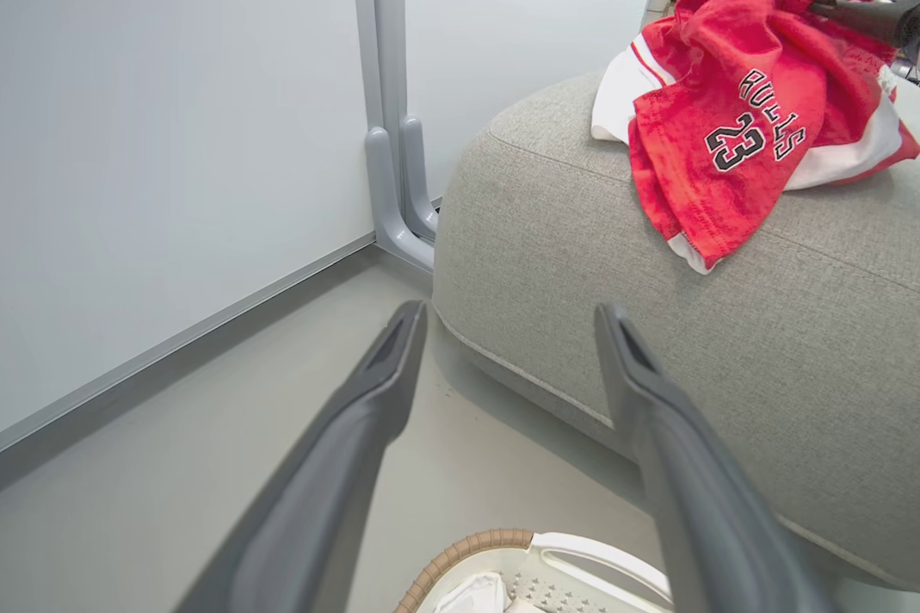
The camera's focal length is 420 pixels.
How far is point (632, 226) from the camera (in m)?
0.314
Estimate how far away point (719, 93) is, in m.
0.308
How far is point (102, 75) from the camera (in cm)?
33.9
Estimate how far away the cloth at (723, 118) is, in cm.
29.9
